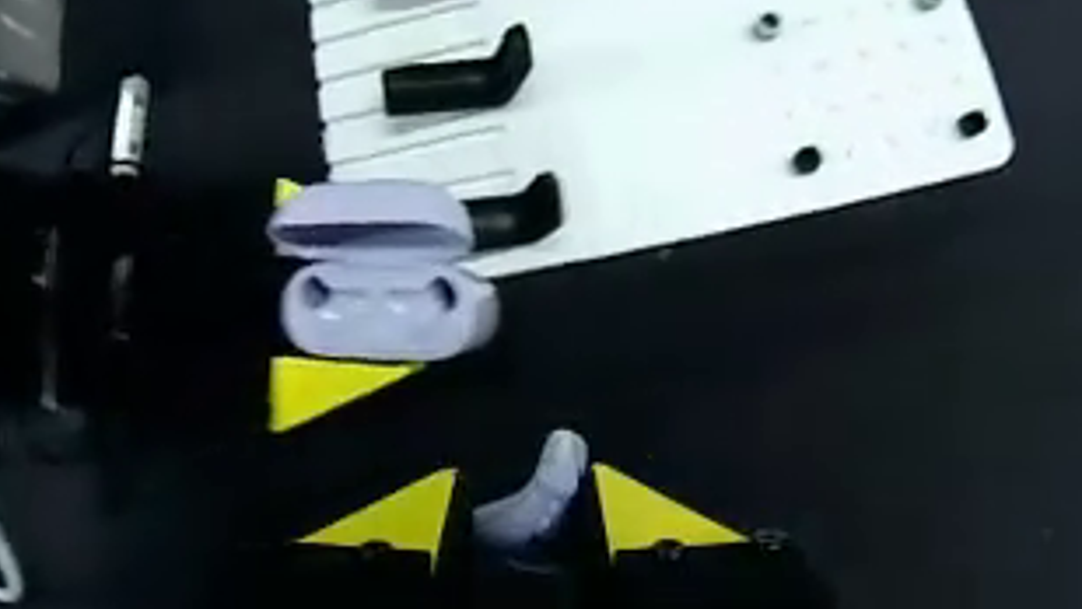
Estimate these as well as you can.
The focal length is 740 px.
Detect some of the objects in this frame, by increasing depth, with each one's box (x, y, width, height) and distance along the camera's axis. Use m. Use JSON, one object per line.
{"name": "black handle", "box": [466, 172, 98, 80], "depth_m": 0.281}
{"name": "black handle", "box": [382, 24, 150, 92], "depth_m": 0.292}

